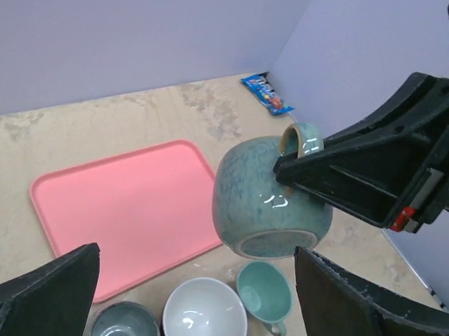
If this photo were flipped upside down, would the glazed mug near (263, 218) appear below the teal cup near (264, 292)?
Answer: Yes
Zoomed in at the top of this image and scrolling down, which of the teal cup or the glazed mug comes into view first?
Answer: The glazed mug
